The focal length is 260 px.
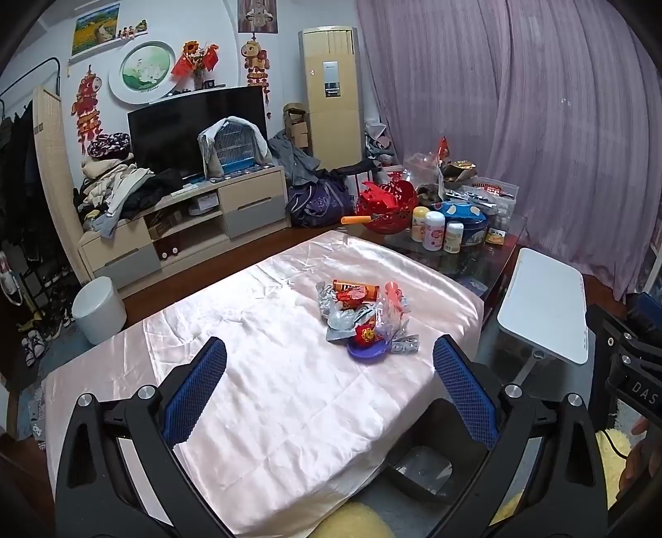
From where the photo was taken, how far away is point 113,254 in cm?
110.5

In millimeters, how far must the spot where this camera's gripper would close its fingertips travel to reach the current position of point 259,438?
282

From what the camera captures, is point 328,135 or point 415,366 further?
point 328,135

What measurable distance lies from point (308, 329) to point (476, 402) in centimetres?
42.9

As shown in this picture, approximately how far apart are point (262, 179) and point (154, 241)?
83.2cm

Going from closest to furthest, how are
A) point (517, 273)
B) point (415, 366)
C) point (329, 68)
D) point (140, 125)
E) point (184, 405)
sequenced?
point (184, 405)
point (415, 366)
point (517, 273)
point (140, 125)
point (329, 68)

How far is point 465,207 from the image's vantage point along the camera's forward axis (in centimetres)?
65.3

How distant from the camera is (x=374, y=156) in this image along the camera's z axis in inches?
80.03

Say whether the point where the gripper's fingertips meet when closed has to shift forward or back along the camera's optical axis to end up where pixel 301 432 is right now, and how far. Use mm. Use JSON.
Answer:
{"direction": "forward", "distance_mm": 171}

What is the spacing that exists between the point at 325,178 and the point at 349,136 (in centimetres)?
44.9

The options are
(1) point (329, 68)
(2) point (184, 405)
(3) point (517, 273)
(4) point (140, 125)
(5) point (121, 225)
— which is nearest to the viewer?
(2) point (184, 405)

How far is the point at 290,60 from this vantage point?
1771 millimetres

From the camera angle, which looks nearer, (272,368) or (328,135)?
(272,368)

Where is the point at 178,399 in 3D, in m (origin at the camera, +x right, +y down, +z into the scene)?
(-0.052, 0.045, 0.066)

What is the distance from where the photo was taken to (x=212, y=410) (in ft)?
1.066

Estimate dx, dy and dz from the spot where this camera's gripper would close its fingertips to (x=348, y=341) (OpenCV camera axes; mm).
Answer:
(29, 95, 301)

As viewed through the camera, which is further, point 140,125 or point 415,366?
point 140,125

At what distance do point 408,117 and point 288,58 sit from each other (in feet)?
4.069

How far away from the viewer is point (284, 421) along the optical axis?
0.317 metres

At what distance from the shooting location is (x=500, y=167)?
4.549 feet

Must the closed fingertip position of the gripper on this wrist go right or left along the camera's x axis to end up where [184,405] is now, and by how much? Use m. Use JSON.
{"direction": "left", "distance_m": 0.051}

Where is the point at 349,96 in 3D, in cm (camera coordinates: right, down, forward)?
(14.8, -140.0, 176.1)

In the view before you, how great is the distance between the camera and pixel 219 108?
1.533m

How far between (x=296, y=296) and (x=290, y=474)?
0.379 meters

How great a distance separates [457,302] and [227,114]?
1.978m

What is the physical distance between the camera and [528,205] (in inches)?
52.87

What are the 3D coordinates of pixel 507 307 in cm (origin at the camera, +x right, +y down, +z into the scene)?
(53.3, 12.4, 63.2)
